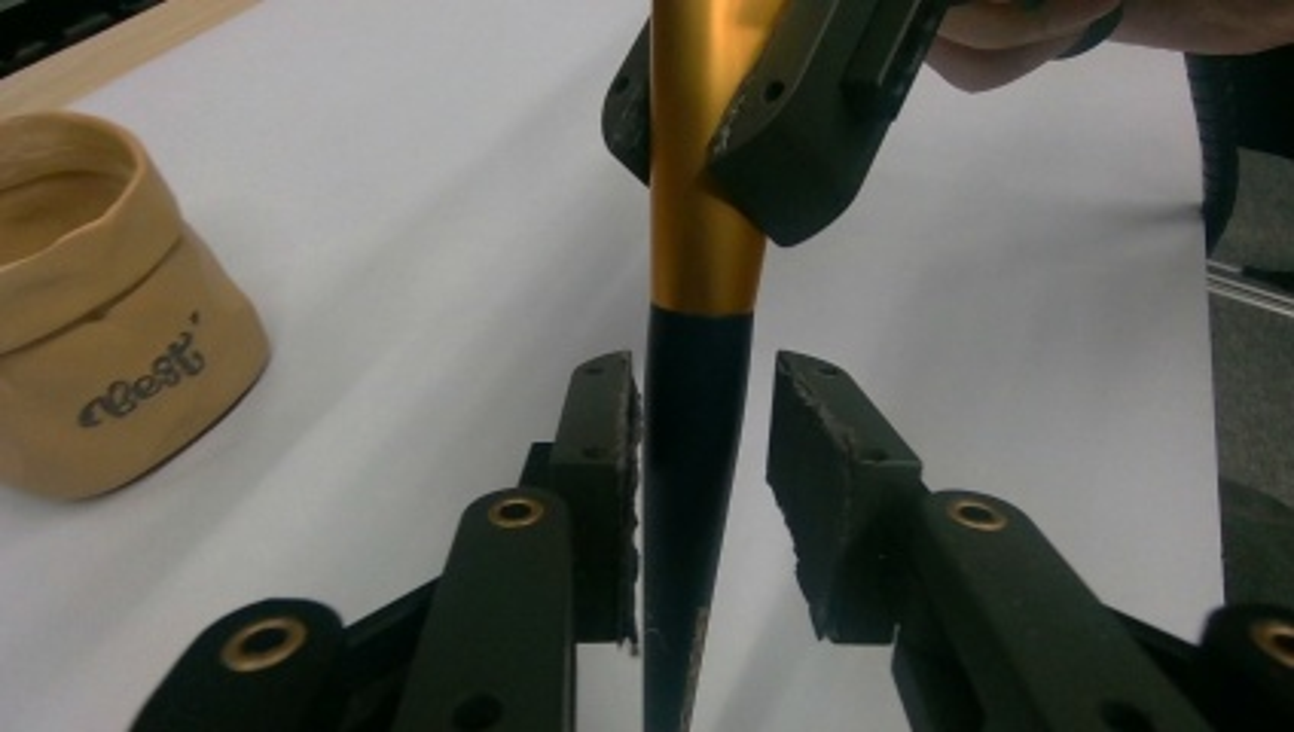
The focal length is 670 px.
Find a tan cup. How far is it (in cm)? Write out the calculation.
Position in the image: (132, 333)
Endpoints: (134, 141), (134, 477)
Apparent size = 477 - 141 = 336 px
Physical size: about 9.6 cm
Distance = focal length * physical size / apparent size = 670 * 9.6 / 336 = 19.1 cm
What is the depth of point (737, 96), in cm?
7.5
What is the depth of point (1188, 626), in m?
0.184
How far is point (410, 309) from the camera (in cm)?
24.7
